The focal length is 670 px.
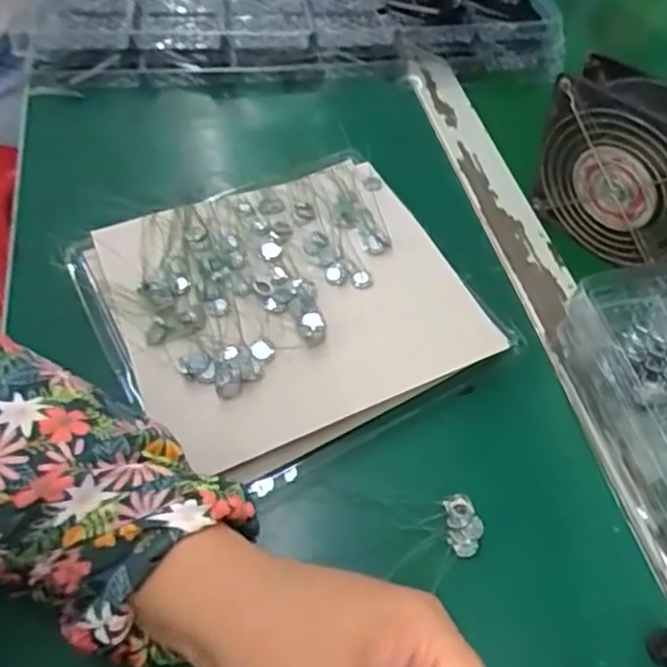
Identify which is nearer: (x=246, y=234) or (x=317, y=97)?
(x=246, y=234)

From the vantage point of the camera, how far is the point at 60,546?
271mm

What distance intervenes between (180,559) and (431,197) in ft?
1.035

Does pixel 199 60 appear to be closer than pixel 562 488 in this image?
No

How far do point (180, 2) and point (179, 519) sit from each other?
0.488 meters

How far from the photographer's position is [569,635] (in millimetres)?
300

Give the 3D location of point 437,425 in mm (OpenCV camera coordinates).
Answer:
(58, 49, 362)

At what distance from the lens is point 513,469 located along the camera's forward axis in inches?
13.69

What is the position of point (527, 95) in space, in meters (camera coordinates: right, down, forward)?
(0.171, -0.211, 0.561)

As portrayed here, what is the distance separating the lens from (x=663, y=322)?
0.353 meters

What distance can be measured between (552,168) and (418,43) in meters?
0.194

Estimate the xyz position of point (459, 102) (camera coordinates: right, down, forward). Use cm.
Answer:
(10.8, -19.7, 54.9)

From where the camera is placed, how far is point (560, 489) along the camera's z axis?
13.49 inches

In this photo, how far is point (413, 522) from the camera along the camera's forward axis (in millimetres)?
332

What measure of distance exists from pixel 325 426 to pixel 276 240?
0.133 metres

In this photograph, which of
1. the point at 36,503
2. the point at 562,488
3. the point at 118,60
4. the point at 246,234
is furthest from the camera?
the point at 118,60

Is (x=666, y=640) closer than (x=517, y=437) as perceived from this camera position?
Yes

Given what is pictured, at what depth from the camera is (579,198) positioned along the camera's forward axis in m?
0.434

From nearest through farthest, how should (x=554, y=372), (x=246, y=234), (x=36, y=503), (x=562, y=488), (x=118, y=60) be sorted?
1. (x=36, y=503)
2. (x=562, y=488)
3. (x=554, y=372)
4. (x=246, y=234)
5. (x=118, y=60)

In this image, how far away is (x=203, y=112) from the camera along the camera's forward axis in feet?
1.841

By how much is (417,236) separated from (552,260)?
0.310 ft

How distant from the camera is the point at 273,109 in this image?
57.1 centimetres

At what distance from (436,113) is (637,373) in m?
0.302
